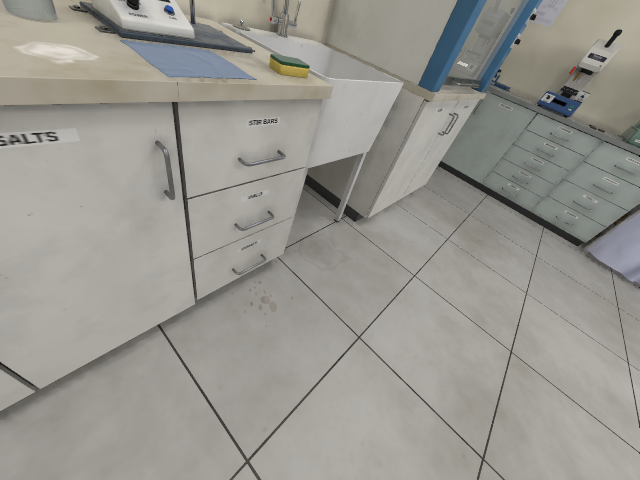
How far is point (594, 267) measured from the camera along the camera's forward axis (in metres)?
2.253

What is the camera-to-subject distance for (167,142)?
533 mm

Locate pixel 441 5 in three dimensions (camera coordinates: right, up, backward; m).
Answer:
(0.496, 0.958, -1.047)

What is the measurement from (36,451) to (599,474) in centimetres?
191.9

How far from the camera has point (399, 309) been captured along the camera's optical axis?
4.386 ft

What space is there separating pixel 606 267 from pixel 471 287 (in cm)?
177.5

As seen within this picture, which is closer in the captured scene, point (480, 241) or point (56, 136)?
point (56, 136)

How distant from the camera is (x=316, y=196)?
188.0 centimetres

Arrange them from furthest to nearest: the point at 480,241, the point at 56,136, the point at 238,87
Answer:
the point at 480,241 → the point at 238,87 → the point at 56,136

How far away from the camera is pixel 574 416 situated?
116.7cm

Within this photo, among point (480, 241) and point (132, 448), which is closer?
point (132, 448)

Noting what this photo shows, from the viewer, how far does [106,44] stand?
498 mm

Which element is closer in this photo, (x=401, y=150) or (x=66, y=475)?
(x=66, y=475)

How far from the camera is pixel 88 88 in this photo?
383 millimetres

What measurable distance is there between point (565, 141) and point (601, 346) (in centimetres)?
168.1

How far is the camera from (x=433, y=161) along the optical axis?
202.1 cm

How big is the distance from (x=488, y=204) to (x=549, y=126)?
78.6cm

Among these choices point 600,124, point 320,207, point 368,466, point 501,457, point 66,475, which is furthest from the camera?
point 600,124

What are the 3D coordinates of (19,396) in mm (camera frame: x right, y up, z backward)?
(-776, -404, -662)

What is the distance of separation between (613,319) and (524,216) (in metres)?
1.175

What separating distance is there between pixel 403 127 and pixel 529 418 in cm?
144.6

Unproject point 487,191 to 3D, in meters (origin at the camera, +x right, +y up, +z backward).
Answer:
(1.822, 0.527, -2.788)

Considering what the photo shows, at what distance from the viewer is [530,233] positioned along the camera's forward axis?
239.5cm
